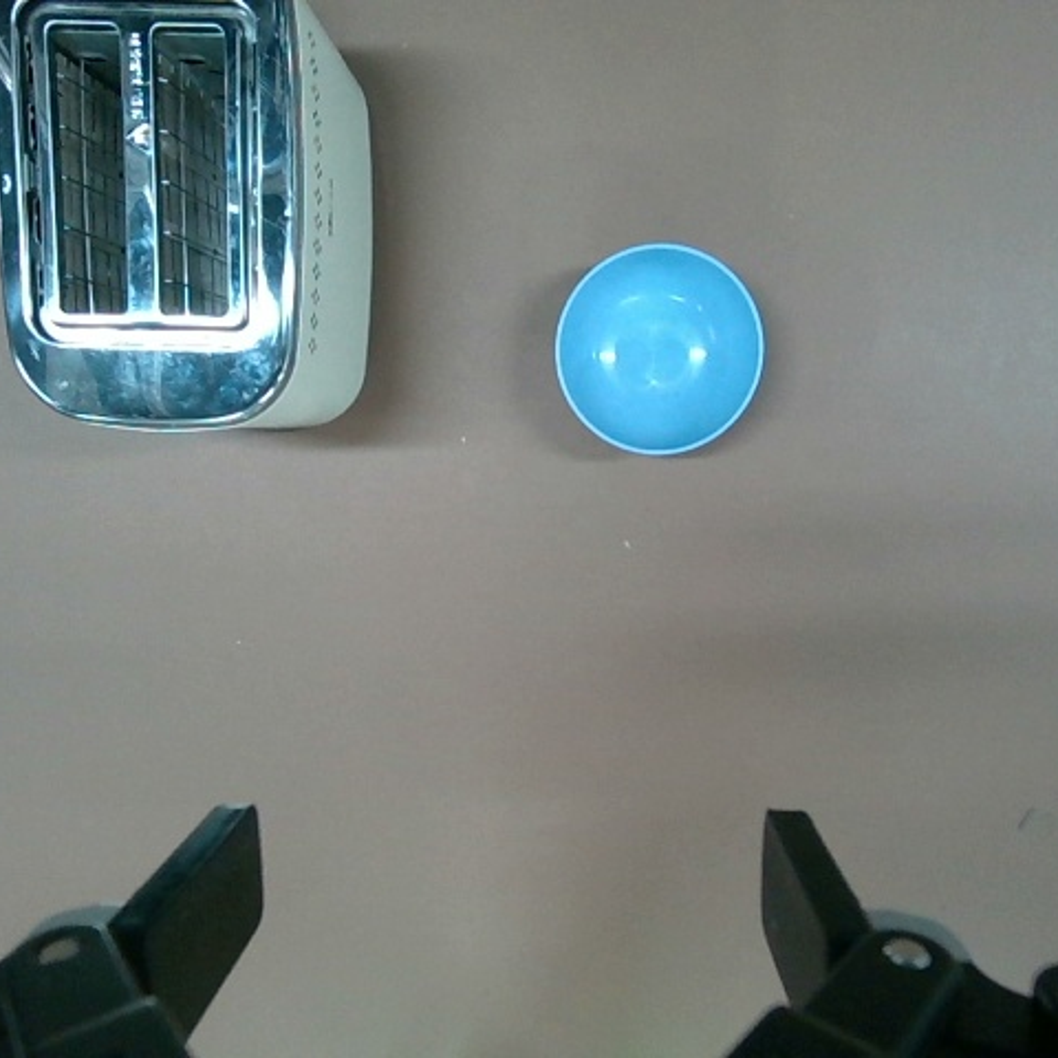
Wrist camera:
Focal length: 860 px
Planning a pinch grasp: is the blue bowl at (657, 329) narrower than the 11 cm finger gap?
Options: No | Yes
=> No
